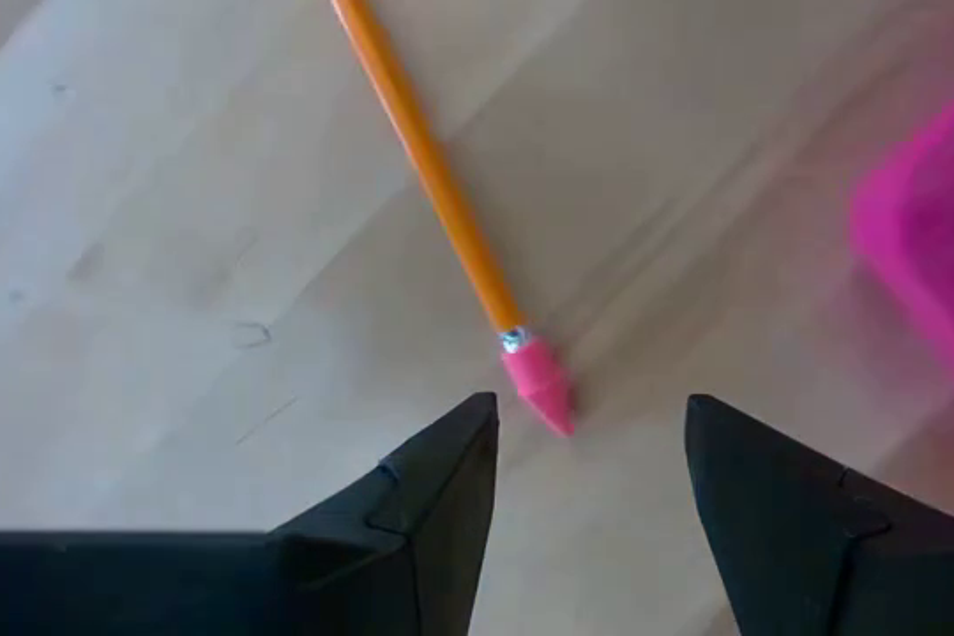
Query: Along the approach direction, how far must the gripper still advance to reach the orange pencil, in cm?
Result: Projected onto the approach axis, the distance from the fingertips to the orange pencil comes to 3.4 centimetres.
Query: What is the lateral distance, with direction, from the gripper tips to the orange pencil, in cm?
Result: I need to move sideways to line up with the orange pencil, and the move is 1.5 centimetres to the left.
